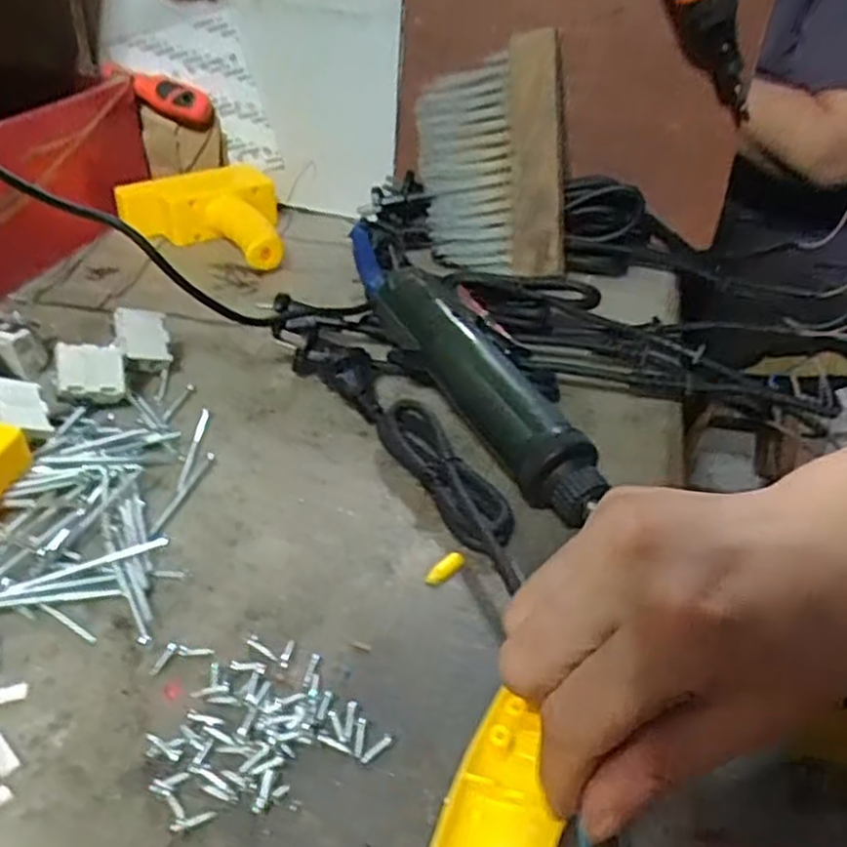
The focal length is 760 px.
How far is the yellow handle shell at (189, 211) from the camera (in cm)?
65.3
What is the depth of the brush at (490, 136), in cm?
61.3
